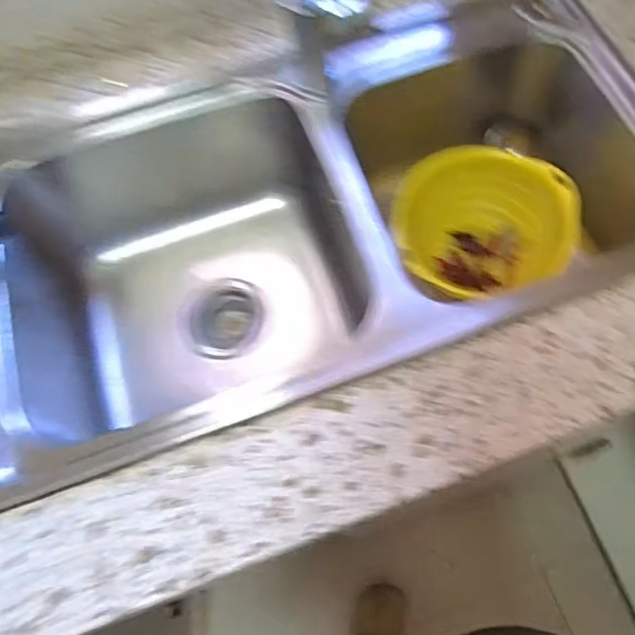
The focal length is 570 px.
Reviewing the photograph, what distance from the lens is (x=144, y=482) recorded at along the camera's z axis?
0.49 metres

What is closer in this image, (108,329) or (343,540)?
(108,329)

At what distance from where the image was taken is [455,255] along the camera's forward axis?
2.487ft

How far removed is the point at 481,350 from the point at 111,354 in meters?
0.47

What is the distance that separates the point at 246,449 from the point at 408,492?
0.462 ft

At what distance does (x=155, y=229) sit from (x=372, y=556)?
31.29 inches

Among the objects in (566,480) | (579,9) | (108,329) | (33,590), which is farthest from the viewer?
(566,480)

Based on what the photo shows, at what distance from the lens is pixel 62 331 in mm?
710

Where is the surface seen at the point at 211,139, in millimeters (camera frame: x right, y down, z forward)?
(-146, -249, 805)

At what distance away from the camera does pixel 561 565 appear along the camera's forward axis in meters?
1.09

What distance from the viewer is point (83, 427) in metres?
0.71

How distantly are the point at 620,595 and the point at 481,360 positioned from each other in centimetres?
81.9

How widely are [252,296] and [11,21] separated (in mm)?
405

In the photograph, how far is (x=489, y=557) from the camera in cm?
114.9

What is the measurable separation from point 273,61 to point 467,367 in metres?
0.41

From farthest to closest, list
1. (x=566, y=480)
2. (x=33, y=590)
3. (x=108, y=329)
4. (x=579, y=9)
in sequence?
(x=566, y=480)
(x=108, y=329)
(x=579, y=9)
(x=33, y=590)

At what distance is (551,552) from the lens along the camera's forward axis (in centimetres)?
110.5

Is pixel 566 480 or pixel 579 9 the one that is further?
pixel 566 480

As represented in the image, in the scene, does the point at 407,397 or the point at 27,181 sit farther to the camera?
the point at 27,181

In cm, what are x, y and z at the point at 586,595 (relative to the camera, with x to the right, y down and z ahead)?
(50.7, 52.2, 105.9)

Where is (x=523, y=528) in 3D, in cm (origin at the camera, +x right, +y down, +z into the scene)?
(41.7, 42.4, 113.5)

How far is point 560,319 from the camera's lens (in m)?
0.50

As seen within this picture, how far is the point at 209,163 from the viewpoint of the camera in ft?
2.69
